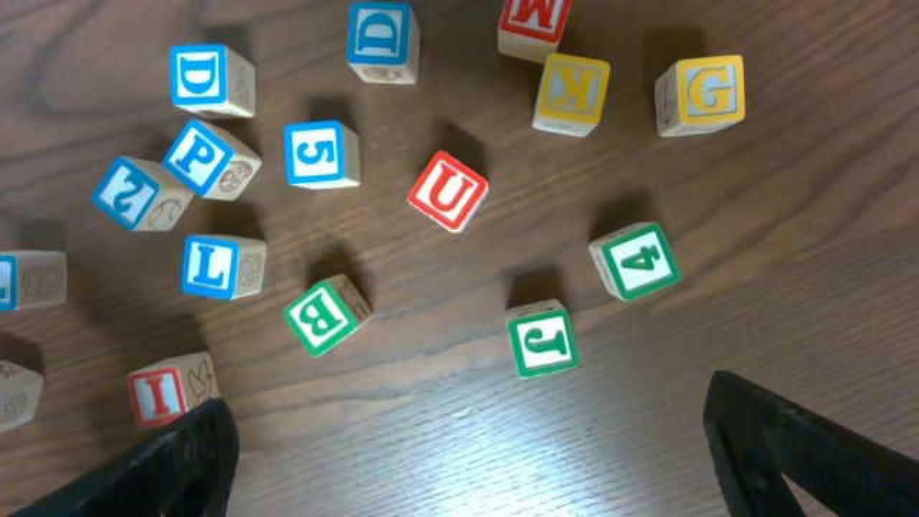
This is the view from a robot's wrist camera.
Scanning the image from left to right, is the yellow-faced cube at (x=700, y=102) passed before the blue-lettered cube at (x=211, y=162)? Answer in JSON.
Answer:
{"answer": "no"}
Looking at a transparency of this image from its reverse side, is the yellow-faced cube at (x=700, y=102) to the left or right? Answer in JSON.
Answer:
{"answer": "left"}
If a tool must reach the red-lettered cube at (x=448, y=193) from the side not facing the blue-lettered cube at (x=211, y=162), is that right or left, from the camera's view? Answer in JSON.
Answer:
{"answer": "right"}
Sorting by position in the frame with the lowest in the image listed first, which of the yellow-faced cube at (x=700, y=102) or the red-lettered cube at (x=448, y=193) comes first? Answer in JSON.
Answer:
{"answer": "the red-lettered cube"}
